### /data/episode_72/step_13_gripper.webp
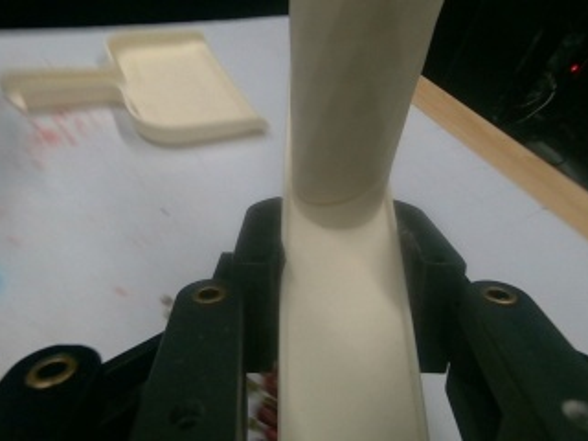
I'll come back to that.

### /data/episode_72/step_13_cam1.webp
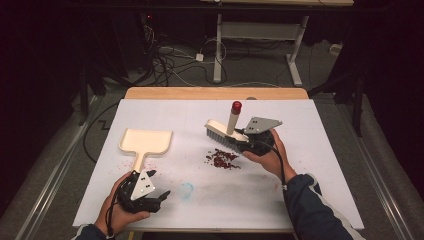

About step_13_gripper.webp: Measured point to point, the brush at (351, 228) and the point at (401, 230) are 1cm apart.
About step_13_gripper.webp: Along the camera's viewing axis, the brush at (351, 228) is 9cm out.
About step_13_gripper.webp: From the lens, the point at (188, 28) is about 43cm away.
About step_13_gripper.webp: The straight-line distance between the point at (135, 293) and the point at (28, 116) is 19cm.
